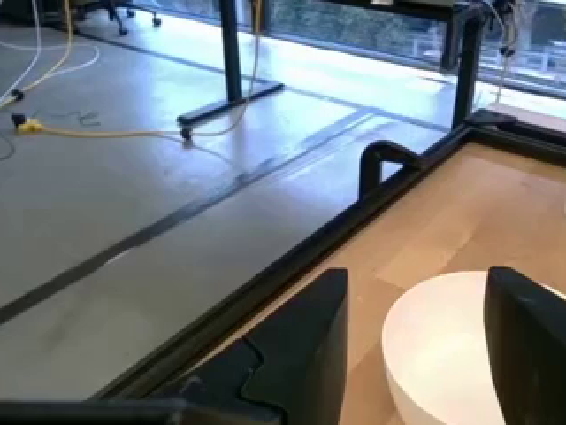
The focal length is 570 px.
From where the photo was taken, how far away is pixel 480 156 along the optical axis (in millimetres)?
752

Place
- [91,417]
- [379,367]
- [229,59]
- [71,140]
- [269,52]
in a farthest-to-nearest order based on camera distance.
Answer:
[269,52] > [229,59] > [71,140] > [379,367] > [91,417]

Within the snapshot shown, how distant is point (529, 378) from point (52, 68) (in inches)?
163.37

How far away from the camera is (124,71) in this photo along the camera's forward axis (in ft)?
12.55

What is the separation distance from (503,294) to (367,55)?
408.8 cm

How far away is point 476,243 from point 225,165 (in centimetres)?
219.2

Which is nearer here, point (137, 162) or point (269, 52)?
point (137, 162)

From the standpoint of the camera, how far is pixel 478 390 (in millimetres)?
412

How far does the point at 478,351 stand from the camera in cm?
43.9

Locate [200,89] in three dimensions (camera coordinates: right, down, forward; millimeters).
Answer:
(-481, -742, 3533)

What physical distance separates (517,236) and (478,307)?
0.18 metres

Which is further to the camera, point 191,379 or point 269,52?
point 269,52

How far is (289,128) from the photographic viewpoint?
305.7cm

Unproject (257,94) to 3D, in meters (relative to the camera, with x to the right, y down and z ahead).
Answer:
(-0.141, -0.700, 3.444)

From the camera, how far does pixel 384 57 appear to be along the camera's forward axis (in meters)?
3.87

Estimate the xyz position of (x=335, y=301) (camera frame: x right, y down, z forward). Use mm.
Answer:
(8, 14, 88)

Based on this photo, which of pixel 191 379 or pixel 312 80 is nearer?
pixel 191 379

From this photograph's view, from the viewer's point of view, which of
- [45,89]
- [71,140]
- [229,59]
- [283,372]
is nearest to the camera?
[283,372]

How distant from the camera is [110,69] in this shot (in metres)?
3.86

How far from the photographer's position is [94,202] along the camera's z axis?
2.45 m

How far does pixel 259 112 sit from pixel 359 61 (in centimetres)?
113.8

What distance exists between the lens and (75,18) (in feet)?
15.16

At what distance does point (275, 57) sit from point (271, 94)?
717mm
